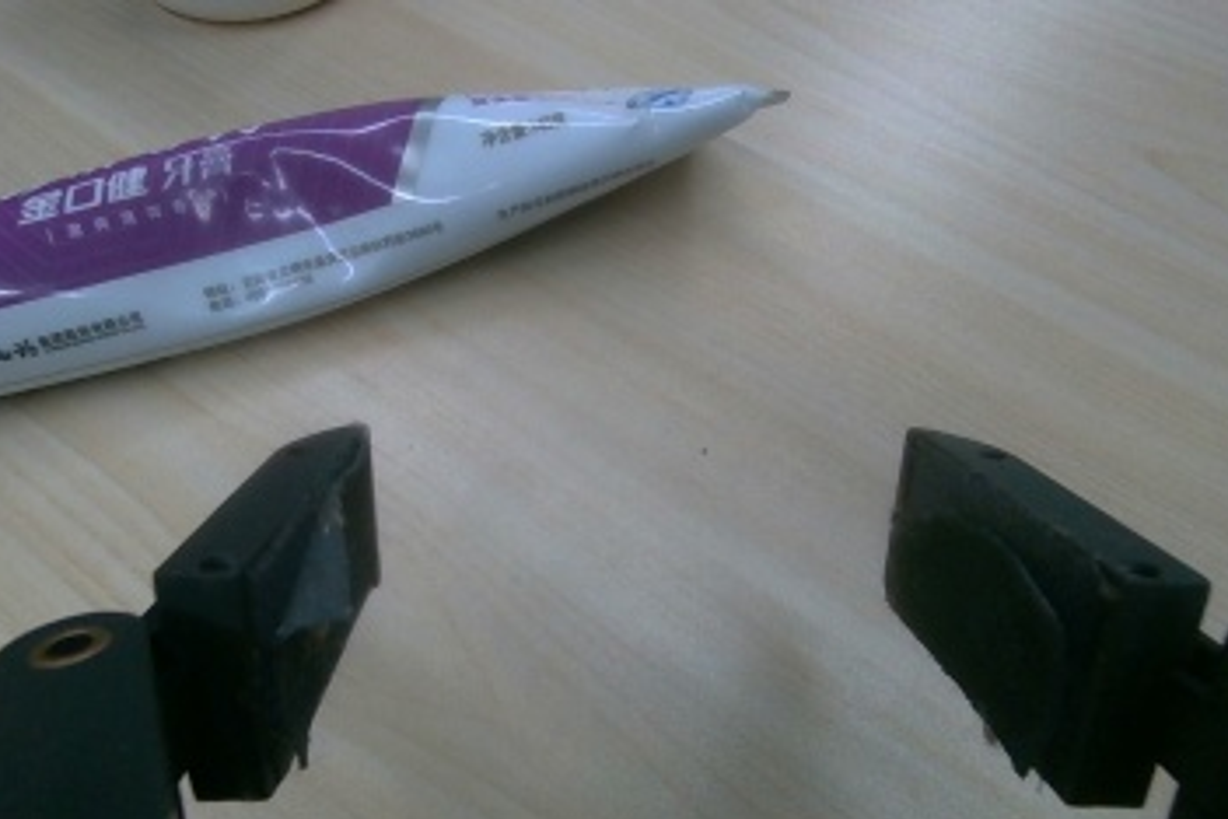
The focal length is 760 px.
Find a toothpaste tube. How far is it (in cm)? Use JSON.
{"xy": [222, 236], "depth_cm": 13.8}
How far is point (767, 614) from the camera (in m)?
0.128
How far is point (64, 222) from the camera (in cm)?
13.3
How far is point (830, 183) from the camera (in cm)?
17.6
